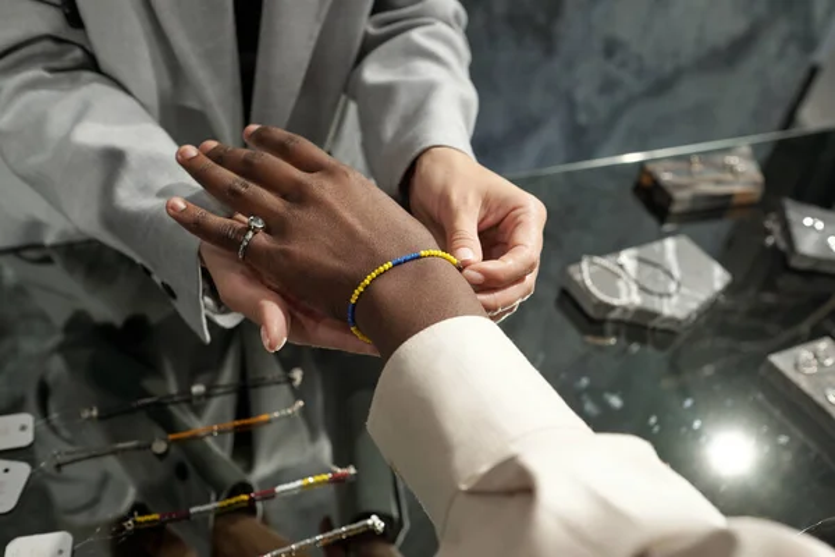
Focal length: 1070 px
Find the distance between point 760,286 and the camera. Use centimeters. The depth is 88.6cm.
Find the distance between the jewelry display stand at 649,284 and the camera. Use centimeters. The depth is 83.5cm.
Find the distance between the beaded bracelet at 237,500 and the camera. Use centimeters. The depth is 65.0cm.
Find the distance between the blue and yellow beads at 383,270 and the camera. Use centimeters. The depth is 56.2cm.
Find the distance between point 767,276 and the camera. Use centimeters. The depth is 89.9cm.
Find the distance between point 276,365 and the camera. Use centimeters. The depth is 74.8cm.
